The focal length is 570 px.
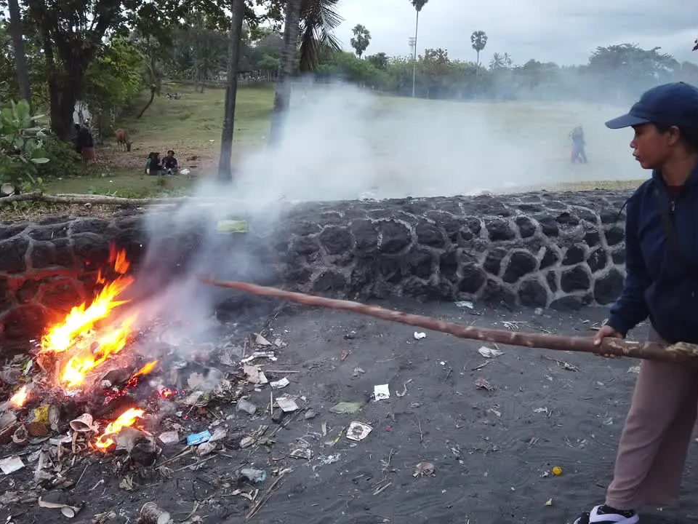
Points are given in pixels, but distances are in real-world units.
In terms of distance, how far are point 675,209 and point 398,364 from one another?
2.60m

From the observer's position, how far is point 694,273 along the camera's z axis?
2.13 metres

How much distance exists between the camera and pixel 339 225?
5418 mm

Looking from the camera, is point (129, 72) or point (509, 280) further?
point (129, 72)

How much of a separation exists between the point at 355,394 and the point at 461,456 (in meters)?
0.93

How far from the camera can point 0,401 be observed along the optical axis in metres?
4.29

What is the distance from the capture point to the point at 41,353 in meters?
4.44

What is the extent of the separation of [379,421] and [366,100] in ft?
49.8

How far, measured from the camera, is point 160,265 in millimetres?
5102

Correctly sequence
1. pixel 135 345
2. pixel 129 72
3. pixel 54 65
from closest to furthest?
pixel 135 345, pixel 54 65, pixel 129 72

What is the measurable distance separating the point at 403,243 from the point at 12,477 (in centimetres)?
347

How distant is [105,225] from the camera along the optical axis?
5.07 metres

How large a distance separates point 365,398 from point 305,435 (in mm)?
542

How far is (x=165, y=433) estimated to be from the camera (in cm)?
378

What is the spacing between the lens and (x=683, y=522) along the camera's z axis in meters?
2.83

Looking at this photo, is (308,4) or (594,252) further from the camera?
(308,4)

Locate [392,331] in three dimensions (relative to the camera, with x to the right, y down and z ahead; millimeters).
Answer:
(369, 588, 4837)

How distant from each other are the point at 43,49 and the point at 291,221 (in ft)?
56.6

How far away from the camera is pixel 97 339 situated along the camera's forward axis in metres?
4.54

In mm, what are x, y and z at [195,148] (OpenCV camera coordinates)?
(-5863, -4346, 22284)

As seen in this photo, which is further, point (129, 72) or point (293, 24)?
point (129, 72)

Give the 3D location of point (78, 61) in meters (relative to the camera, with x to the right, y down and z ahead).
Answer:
(-8.60, -6.39, 18.66)

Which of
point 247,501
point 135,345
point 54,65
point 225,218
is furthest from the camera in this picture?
point 54,65
